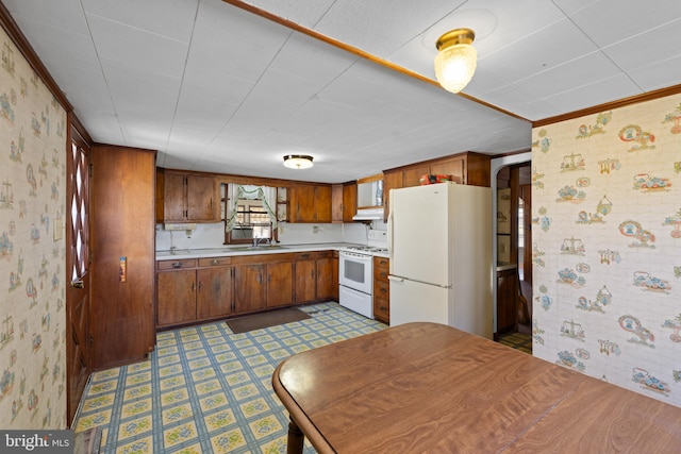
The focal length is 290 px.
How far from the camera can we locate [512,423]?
84 cm

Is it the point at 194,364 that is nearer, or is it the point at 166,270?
the point at 194,364

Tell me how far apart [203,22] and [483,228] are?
295 cm

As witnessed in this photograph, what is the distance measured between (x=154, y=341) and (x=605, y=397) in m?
3.64

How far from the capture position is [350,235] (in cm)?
577

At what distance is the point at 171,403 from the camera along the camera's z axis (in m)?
2.21

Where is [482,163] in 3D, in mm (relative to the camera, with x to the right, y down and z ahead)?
(1570, -706, 3260)

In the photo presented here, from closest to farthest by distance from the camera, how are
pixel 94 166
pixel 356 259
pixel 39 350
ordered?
pixel 39 350 < pixel 94 166 < pixel 356 259

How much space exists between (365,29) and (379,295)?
333cm

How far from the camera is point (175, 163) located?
12.2ft

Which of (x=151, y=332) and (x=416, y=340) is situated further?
(x=151, y=332)

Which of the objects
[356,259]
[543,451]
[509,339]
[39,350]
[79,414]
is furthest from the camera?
[356,259]

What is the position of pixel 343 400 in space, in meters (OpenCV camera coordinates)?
(0.01, 0.55, 0.94)

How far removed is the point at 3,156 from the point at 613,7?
219cm

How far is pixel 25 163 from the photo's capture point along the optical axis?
4.11 feet

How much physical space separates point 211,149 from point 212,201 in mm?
1538

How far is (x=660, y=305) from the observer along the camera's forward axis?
5.36 ft

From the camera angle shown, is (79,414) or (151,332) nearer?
(79,414)

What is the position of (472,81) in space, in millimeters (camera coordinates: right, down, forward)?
(675, -743, 1502)

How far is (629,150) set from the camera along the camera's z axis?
1723 mm

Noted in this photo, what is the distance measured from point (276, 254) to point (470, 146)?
9.89 ft

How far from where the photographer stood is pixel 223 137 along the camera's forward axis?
2629mm

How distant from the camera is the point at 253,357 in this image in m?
2.96
